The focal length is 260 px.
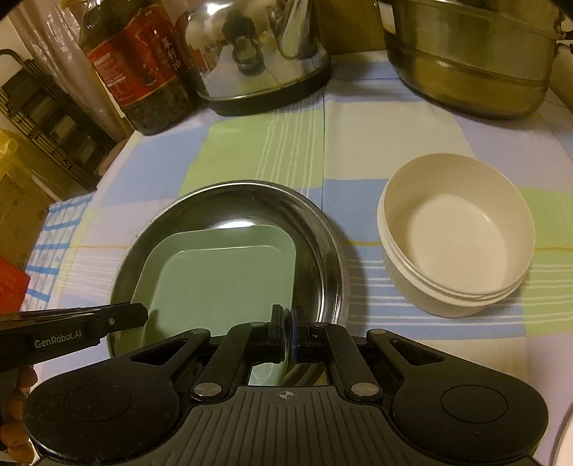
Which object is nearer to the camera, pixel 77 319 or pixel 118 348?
pixel 77 319

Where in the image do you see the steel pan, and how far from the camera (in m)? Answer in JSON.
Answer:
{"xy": [315, 229], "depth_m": 0.198}

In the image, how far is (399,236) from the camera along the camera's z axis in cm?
19.2

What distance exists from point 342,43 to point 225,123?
280mm

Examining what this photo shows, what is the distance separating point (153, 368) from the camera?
0.06 m

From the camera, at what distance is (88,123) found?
1.53m

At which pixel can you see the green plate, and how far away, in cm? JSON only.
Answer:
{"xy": [218, 276], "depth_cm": 19.4}

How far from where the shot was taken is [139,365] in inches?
2.41

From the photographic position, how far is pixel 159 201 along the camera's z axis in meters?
0.31

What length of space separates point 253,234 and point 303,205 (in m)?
0.05

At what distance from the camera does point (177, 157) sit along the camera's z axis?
13.91 inches

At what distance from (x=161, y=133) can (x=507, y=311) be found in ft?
1.76

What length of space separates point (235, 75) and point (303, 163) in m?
0.18

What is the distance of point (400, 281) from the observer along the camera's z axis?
0.17 meters

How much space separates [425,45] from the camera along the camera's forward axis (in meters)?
0.21

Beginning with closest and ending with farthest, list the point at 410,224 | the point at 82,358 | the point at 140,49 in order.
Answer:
the point at 410,224
the point at 82,358
the point at 140,49

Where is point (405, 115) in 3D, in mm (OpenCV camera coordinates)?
(147, -163, 276)

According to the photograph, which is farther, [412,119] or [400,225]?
[412,119]

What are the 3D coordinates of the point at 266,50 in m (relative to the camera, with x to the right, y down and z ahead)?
(-0.024, -0.260, 0.281)
